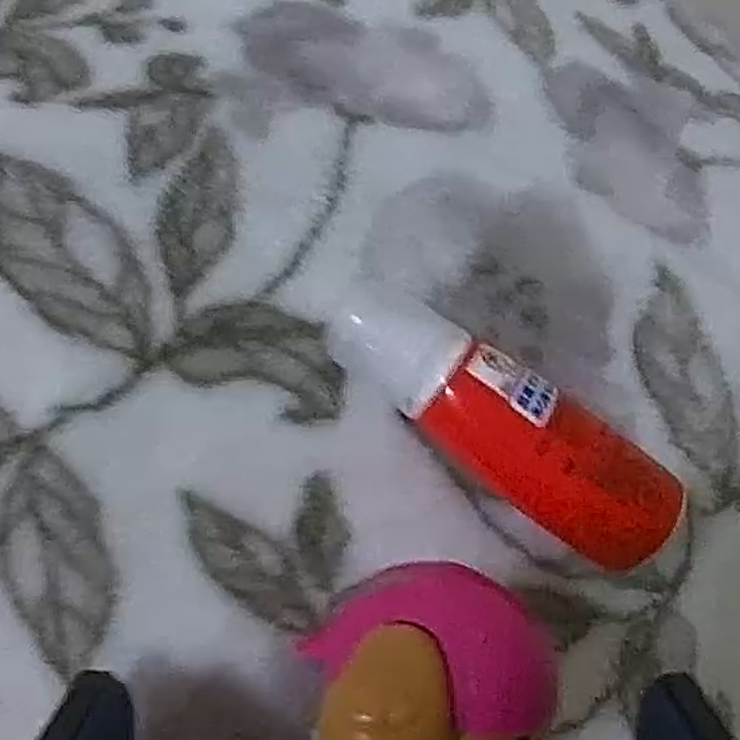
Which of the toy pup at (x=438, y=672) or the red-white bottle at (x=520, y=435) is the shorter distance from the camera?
That would be the toy pup.
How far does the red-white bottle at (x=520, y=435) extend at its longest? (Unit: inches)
Approximately 3.0 in.
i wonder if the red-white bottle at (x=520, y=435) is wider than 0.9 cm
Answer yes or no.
Yes.
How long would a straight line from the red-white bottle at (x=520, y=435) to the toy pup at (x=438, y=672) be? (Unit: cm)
Estimated: 5.3 cm.
